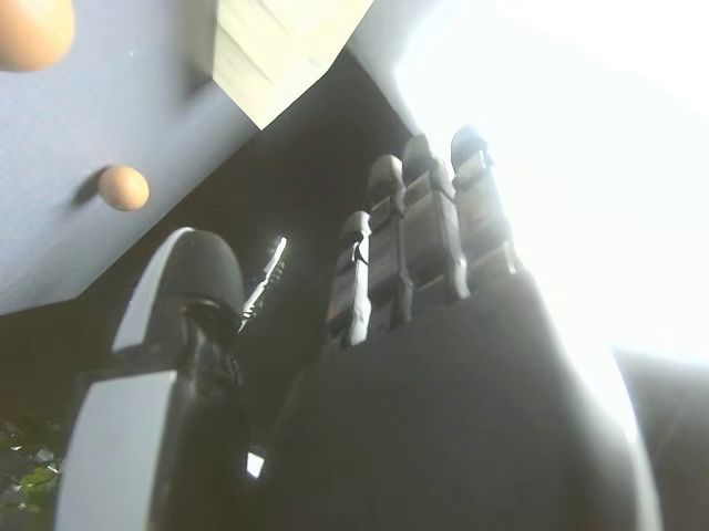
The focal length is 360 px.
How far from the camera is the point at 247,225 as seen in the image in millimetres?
901

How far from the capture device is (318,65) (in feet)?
1.404

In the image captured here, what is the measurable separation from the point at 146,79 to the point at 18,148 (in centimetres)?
10.6

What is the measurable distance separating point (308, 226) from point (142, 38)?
64.4 cm

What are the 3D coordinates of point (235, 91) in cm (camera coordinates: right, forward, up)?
(-14.8, 37.5, 19.8)

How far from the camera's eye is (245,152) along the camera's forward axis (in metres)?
0.859

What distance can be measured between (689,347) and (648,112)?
19.28 inches

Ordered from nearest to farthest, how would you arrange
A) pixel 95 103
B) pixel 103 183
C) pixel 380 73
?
1. pixel 95 103
2. pixel 103 183
3. pixel 380 73

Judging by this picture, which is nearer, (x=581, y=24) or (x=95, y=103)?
(x=95, y=103)

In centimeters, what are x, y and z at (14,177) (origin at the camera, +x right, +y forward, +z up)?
(-25.5, 24.8, 7.4)

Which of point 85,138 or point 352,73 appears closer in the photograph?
point 85,138

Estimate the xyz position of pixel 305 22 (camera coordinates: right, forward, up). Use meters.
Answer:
(-0.048, 0.236, 0.170)

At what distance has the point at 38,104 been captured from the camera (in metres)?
0.208

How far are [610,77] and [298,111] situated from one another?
0.600 meters

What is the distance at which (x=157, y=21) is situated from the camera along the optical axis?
0.235m

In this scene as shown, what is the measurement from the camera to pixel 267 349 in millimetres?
943

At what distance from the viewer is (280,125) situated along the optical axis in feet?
2.690

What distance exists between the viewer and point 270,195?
879mm

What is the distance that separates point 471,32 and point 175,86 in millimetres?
362

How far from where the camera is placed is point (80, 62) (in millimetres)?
209

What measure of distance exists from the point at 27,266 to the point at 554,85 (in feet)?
2.176

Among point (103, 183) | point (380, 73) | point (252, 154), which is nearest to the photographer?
point (103, 183)
